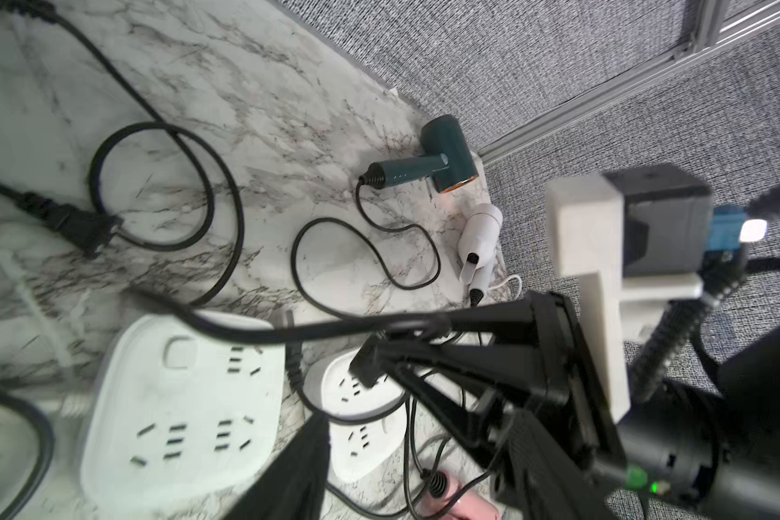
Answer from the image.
What left-right shift would put the TCP in line with the black plug seen at column 88, row 229 in cm? Answer: Left: 18.9 centimetres.
Along the approach vector, what's the offset from the TCP to the black plug seen at column 88, row 229 in cm? Answer: Approx. 10.1 centimetres.
